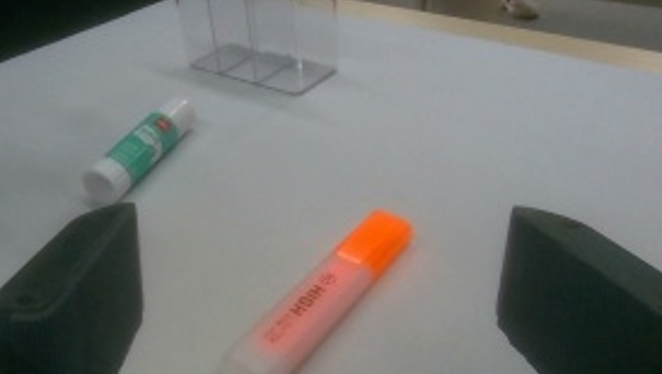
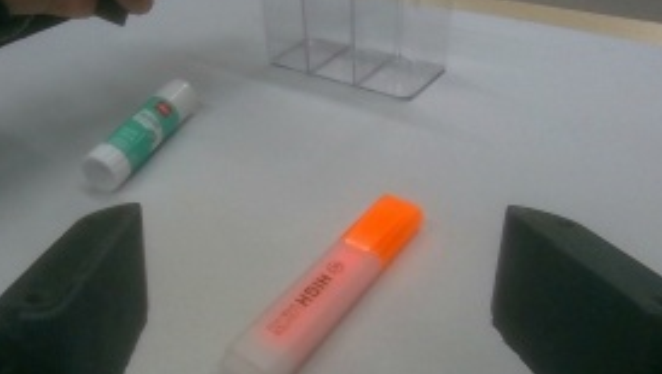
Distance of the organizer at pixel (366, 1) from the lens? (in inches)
I'd estimate 13.2 in.

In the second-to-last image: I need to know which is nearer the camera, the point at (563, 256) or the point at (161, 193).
The point at (563, 256) is the nearer one.

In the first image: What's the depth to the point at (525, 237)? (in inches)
That's 3.8 in.

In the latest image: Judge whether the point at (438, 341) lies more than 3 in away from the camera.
yep

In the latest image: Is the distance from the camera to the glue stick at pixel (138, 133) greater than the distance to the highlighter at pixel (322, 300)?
yep

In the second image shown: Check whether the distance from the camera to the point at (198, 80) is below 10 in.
nope

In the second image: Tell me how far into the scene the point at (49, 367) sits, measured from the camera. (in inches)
2.4 in from the camera.

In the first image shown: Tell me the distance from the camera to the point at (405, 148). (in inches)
Depth: 13.7 in.

